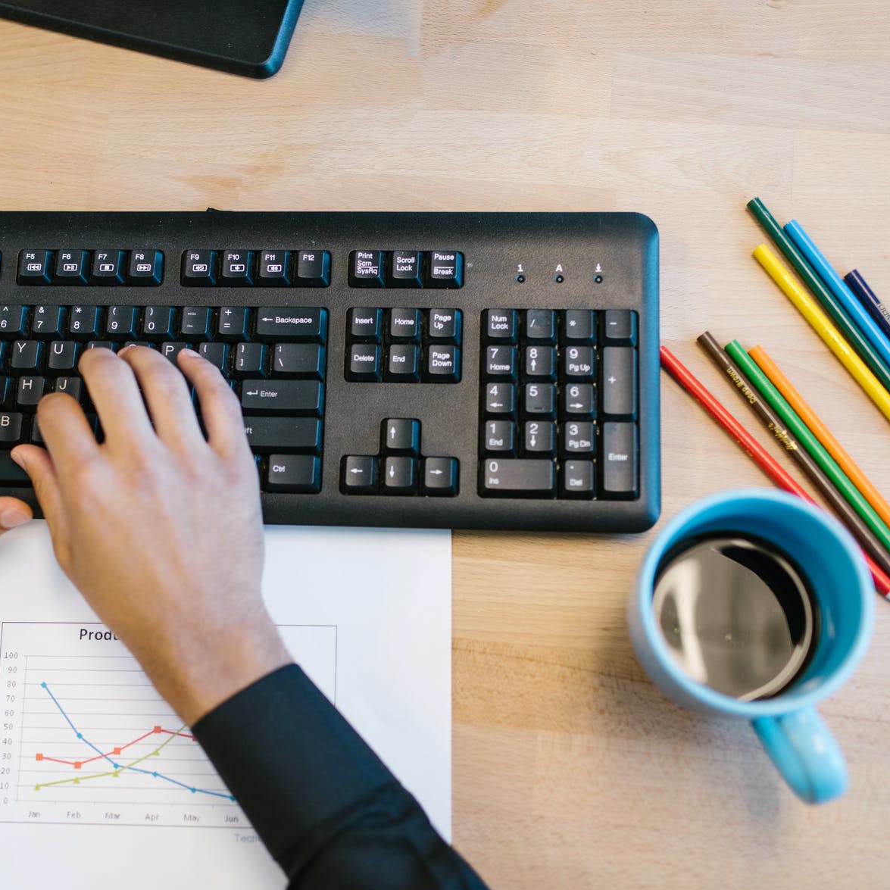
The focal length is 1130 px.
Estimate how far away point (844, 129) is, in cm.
59.4
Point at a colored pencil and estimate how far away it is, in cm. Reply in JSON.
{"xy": [869, 489], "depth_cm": 55.3}
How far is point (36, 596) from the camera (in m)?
0.569
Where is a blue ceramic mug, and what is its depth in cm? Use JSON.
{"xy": [829, 635], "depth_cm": 49.5}
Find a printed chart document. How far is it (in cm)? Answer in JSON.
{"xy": [113, 761], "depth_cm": 54.6}
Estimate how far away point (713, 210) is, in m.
0.593
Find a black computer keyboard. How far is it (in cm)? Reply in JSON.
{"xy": [297, 347], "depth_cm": 55.4}
